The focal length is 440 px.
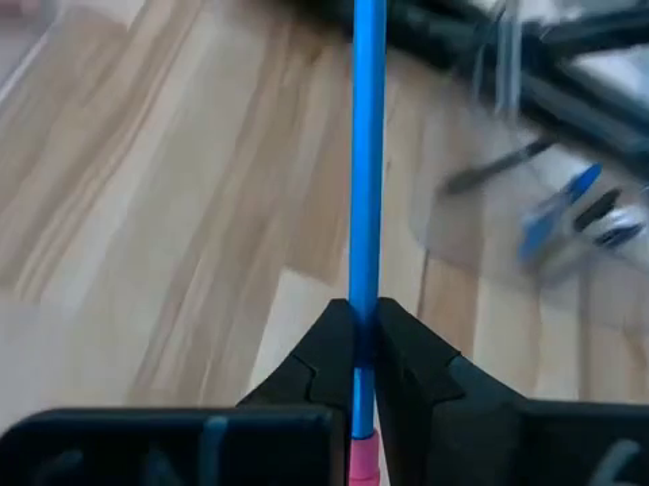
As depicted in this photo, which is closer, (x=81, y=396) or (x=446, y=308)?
(x=81, y=396)

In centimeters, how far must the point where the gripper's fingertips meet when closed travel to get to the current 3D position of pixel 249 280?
13.4

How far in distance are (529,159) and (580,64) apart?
106mm

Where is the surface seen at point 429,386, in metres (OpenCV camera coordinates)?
(0.015, 0.021, 0.065)

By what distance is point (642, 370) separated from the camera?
311 mm

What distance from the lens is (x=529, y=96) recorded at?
355 mm

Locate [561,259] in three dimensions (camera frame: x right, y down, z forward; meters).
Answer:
(0.173, 0.012, 0.318)

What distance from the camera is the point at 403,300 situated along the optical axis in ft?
0.86

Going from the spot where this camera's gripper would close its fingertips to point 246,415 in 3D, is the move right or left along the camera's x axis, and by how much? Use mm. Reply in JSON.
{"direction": "left", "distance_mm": 17}

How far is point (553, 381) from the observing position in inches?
11.04

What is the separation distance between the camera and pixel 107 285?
0.21m

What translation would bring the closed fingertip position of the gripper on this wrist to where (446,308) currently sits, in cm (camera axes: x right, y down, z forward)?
(6.5, 2.1, 16.1)

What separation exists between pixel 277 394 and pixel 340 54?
0.958 ft

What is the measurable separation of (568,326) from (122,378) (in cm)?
28.0

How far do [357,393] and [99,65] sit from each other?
0.24m

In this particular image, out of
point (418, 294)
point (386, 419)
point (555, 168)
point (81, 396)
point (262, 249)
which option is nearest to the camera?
point (386, 419)

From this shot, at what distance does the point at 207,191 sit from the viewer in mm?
242

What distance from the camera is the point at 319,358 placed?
0.241 ft

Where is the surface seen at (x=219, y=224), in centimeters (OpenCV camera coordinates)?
(-5.7, -1.0, 23.8)

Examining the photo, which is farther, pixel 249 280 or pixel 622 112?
pixel 622 112

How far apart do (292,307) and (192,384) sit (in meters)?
0.06

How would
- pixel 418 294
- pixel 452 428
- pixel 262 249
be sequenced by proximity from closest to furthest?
pixel 452 428 → pixel 262 249 → pixel 418 294

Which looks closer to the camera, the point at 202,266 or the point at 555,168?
the point at 202,266

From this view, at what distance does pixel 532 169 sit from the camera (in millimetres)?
338

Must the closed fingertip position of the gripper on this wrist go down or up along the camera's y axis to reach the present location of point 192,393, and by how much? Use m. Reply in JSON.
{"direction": "down", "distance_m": 0.051}

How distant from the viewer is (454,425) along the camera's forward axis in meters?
0.05

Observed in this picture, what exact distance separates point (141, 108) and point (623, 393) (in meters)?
0.36
